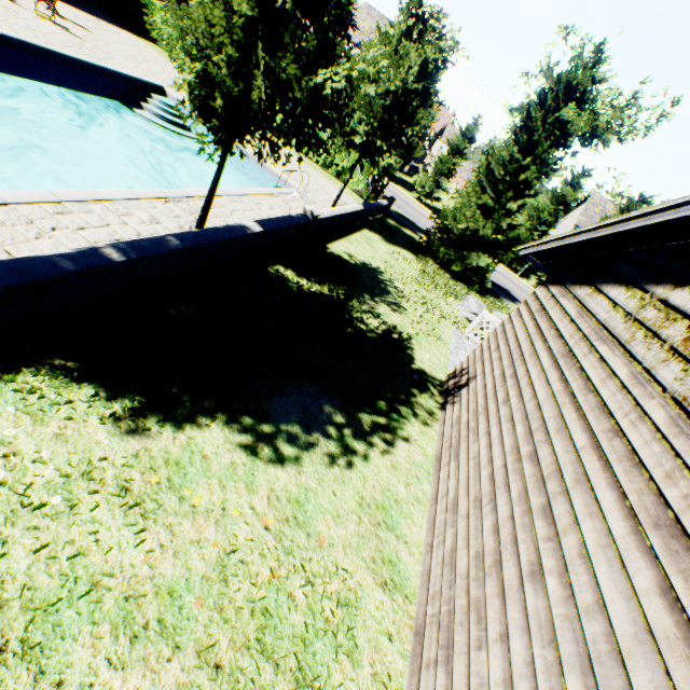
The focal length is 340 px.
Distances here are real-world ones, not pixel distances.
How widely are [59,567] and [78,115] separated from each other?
52.7ft

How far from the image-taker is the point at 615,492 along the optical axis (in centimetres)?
295

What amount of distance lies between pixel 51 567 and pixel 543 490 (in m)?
4.59

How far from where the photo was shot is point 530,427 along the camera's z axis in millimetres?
4559

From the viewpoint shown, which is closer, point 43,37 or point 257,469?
point 257,469

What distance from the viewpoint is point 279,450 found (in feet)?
15.8

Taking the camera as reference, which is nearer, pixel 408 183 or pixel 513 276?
pixel 513 276

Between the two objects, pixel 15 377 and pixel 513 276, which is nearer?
pixel 15 377

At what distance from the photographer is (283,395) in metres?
5.59

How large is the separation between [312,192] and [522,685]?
16.6 m

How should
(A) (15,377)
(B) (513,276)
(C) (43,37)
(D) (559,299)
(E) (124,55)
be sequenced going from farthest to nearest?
(B) (513,276)
(E) (124,55)
(C) (43,37)
(D) (559,299)
(A) (15,377)

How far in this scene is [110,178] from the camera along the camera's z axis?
1112 centimetres

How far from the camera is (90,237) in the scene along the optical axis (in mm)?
5820

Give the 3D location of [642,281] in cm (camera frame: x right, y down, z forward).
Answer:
(390, -83, 453)

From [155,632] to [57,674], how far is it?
63 centimetres

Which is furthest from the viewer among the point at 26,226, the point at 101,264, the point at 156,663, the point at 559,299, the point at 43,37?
the point at 43,37

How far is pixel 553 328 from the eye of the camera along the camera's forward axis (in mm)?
5793

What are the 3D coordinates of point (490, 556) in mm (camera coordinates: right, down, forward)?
(1557, 2275, 3705)

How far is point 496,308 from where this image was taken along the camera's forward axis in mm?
18922

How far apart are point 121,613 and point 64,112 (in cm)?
1641

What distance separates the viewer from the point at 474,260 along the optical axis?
59.8 feet

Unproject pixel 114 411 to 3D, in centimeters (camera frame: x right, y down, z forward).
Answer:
(-260, 75, 390)

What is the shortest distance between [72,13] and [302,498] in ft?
79.0
